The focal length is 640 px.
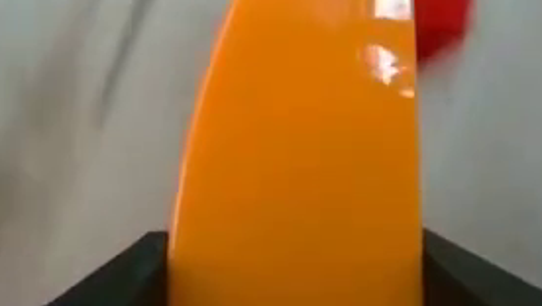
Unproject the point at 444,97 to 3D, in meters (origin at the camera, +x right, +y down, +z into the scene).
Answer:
(0.045, -0.015, 0.170)

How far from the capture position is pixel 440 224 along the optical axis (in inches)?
6.66

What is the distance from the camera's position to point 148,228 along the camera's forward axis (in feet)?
0.525

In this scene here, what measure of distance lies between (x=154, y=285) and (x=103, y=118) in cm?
8.2

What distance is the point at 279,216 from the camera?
0.091 m

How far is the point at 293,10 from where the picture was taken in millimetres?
96

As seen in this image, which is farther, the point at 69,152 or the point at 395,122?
the point at 69,152

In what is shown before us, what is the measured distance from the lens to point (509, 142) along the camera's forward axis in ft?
0.565

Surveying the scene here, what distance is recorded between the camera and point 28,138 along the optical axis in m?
0.157

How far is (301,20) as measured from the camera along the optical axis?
0.312 feet

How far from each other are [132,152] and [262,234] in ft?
0.256

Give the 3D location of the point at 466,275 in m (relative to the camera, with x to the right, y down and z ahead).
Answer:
(0.026, 0.016, 0.086)

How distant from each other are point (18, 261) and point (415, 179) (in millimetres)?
108

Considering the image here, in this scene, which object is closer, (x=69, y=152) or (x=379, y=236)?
(x=379, y=236)

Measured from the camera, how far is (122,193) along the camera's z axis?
0.159 m

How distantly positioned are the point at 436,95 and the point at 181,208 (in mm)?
98
